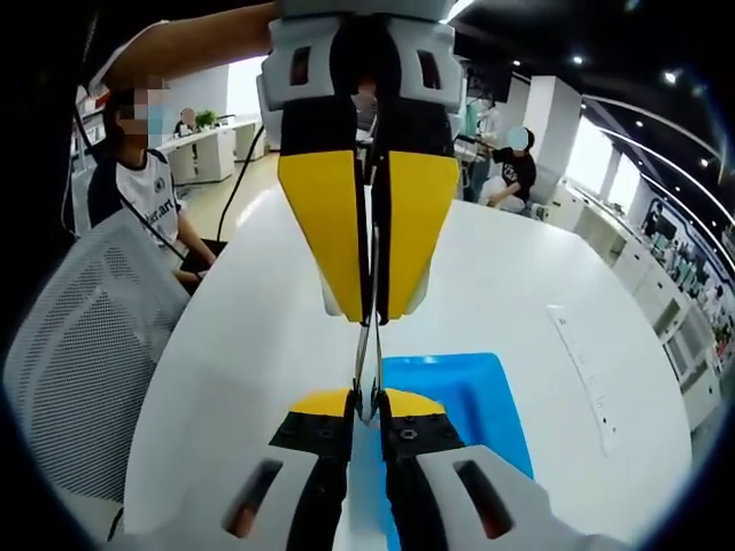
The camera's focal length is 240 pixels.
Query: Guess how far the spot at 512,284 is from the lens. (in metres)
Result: 0.392 m.
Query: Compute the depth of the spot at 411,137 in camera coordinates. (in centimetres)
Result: 5.9 cm.
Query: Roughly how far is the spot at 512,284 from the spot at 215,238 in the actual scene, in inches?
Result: 78.1 in.
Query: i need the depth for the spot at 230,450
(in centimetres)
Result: 14.8 cm.
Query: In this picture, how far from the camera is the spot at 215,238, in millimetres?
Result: 1641 mm.
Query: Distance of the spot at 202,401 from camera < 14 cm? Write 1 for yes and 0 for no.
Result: 0
